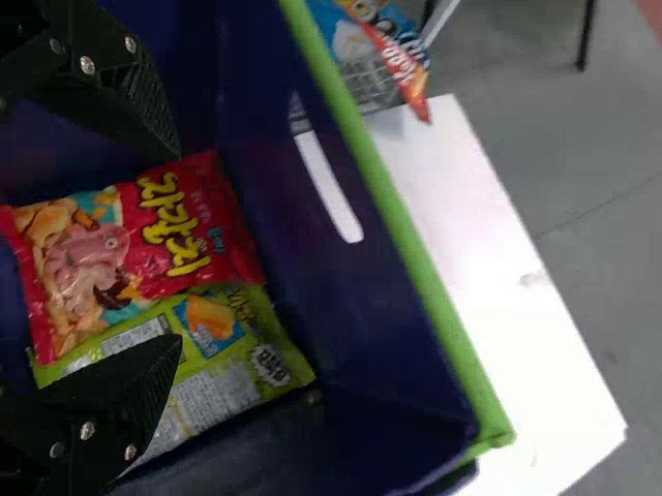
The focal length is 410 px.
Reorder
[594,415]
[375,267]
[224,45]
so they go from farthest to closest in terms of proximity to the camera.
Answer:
1. [594,415]
2. [224,45]
3. [375,267]

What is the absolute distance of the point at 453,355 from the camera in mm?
216

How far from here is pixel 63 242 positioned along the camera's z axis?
404 mm

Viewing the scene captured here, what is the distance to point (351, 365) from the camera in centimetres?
36.3

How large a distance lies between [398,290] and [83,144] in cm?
34.5

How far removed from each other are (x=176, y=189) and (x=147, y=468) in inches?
11.22

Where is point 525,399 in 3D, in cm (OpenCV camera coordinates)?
(27.2, 22.1, 57.9)

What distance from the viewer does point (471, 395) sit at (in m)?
0.217

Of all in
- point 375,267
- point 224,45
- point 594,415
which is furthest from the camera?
point 594,415

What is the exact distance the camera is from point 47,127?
1.161ft

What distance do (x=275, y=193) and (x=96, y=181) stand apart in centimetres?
23.1

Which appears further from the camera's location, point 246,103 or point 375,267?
point 246,103

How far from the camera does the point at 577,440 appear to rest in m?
0.586

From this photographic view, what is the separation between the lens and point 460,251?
60.2cm

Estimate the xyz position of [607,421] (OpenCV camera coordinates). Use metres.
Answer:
(0.409, 0.265, 0.607)

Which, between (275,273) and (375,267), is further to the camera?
(275,273)

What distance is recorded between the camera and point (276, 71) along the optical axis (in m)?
0.280

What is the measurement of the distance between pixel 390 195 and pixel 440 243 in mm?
391

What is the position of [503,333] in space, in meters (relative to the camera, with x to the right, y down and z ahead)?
(0.244, 0.128, 0.592)

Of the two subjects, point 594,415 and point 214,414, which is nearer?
point 214,414

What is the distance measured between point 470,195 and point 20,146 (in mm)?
556

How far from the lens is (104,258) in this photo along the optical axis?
1.326 feet

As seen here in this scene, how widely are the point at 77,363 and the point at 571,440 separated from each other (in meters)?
0.646
